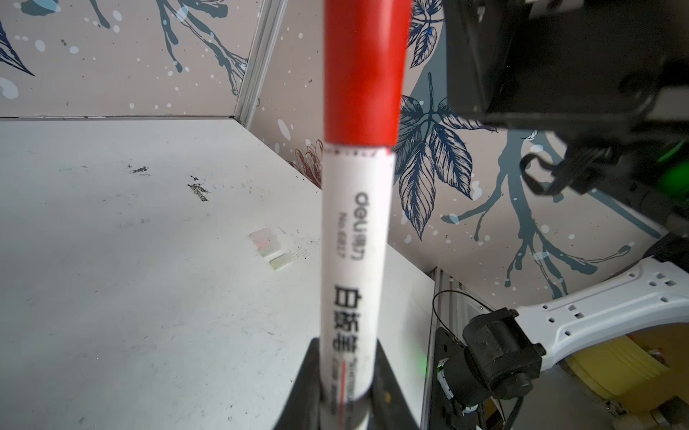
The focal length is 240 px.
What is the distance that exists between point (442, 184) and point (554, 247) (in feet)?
0.90

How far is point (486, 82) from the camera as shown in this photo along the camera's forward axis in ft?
0.36

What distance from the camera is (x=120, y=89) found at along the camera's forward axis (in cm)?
48.3

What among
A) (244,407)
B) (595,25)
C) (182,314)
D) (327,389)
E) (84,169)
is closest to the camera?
(327,389)

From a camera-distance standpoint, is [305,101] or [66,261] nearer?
[66,261]

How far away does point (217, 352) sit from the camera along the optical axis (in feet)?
0.89

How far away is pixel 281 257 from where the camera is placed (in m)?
0.42

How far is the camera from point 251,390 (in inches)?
10.32

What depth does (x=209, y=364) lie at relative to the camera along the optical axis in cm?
26.0

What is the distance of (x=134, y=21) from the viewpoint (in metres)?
0.45

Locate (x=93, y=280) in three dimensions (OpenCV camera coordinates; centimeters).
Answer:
(-27.1, 7.2, 26.3)

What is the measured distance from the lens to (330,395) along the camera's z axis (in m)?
0.06

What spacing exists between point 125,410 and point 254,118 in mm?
717

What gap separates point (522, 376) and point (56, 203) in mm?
604

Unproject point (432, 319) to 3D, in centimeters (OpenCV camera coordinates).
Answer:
(18.6, 21.4, 50.3)

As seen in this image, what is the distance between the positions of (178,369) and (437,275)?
57.3 centimetres

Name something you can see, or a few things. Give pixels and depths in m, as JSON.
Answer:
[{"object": "solid red pen cap", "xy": [363, 70], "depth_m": 0.041}, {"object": "thick white pen", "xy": [356, 242], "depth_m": 0.050}]
